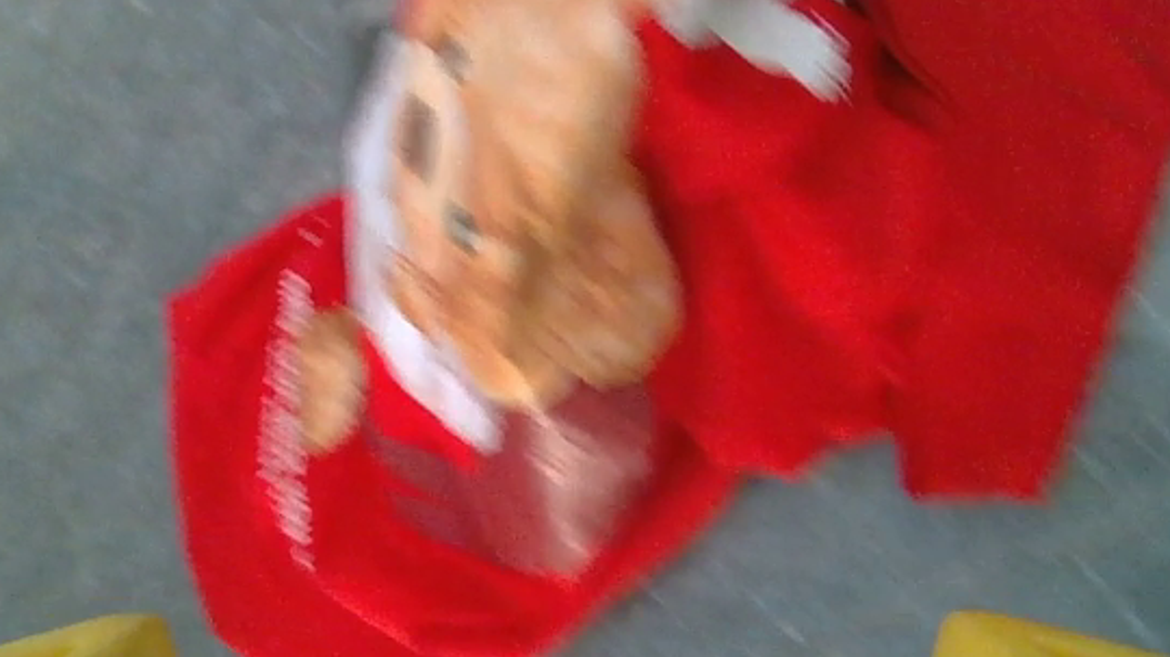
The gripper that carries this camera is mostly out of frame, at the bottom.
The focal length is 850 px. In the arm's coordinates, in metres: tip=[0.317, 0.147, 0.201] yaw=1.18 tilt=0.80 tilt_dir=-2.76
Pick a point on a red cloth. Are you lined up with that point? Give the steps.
Red cloth: at (908, 254)
Where the gripper would land if lowered straight down: (921, 500)
Error right in the image ≈ 0.012 m
Error up in the image ≈ 0.061 m
Image right, in the arm's axes = (cos(yaw), sin(yaw)) = (cos(1.18), sin(1.18)) = (0.381, 0.925)
Image up, in the arm's axes = (-sin(yaw), cos(yaw)) = (-0.925, 0.381)
Move = error right * image right + error up * image up = 0.012 * (0.381, 0.925) + 0.061 * (-0.925, 0.381) = (-0.052, 0.034) m
Goal = tip + move = (0.317, 0.147) + (-0.052, 0.034) = (0.265, 0.181) m
Length of the move = sqrt((-0.052)^2 + 0.034^2) = 0.062 m
Lined up (within 0.02 m)? 0.062 >= 0.02, so no
